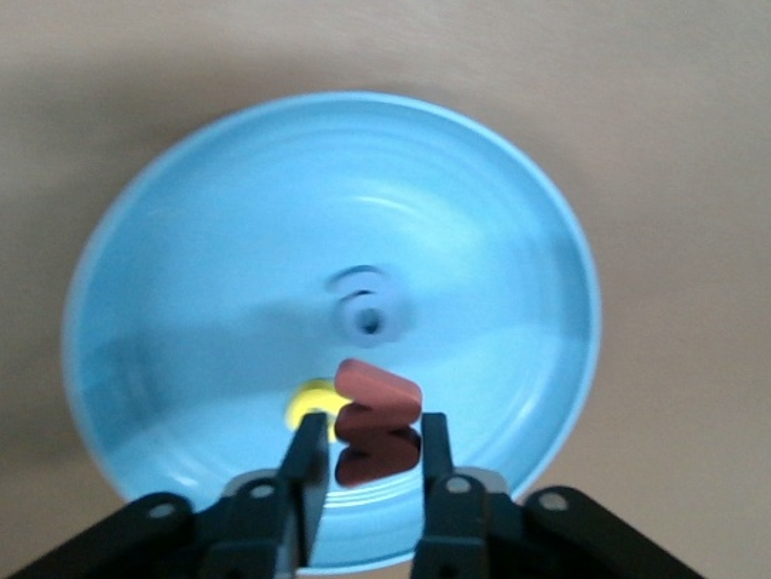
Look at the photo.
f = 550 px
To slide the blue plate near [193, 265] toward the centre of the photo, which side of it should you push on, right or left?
left

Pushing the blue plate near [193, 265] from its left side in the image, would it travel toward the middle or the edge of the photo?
the middle

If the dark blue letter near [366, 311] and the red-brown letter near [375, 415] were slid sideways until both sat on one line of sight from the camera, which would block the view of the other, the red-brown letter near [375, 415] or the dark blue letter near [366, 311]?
the red-brown letter

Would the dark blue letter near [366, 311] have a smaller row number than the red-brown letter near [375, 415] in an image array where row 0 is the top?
yes

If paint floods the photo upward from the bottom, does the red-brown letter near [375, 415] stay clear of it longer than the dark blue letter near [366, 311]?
no

